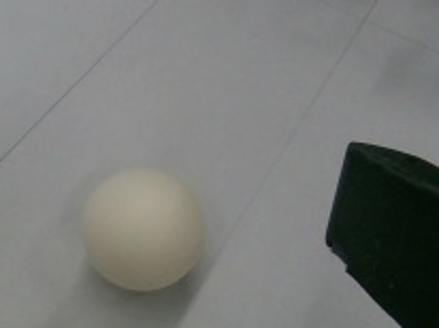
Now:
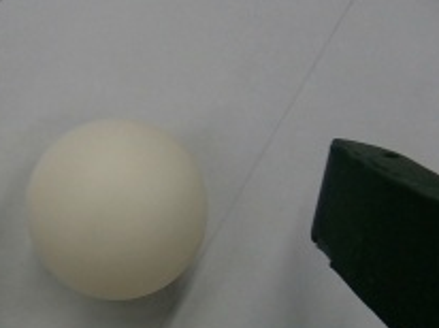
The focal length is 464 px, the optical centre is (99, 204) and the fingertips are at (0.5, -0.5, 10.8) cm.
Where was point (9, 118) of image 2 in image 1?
[66, 174]
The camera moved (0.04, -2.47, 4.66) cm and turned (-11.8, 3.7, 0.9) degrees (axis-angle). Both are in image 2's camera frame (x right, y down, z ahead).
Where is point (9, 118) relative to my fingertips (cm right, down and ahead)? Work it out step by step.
Same point in image 1: (66, 174)
Lens distortion: small
Corrected for the turn = (66, 174) rotated by (11.8, -3.7, -0.9) degrees = (33, 76)
Parallax in y = 76 − 118 = -42 px
Pixels from centre = 76 − 204 = -128 px
Depth = (focal length × move down − pixels from centre × move ahead) ÷ parallax = (464 × (-2.47) − (-128) × 4.66) ÷ (-42) = (-1146.08 − (-596.48)) ÷ (-42) = -549.6 ÷ (-42) = 13.1 cm
Right of the camera = (x − centre x) × depth ÷ focal length = (9 − 99) × 13.1 ÷ 464 = -2.5 cm
Down from the camera = (y − centre y) × depth ÷ focal length = (118 − 204) × 13.1 ÷ 464 = -2.4 cm
Offset = (right, down, depth) − fingertips = (-2.5, -2.4, 13.1) − (0.5, -0.5, 10.8) = (-3.0, -1.9, 2.3) cm
Is that point where the fingertips would close? no
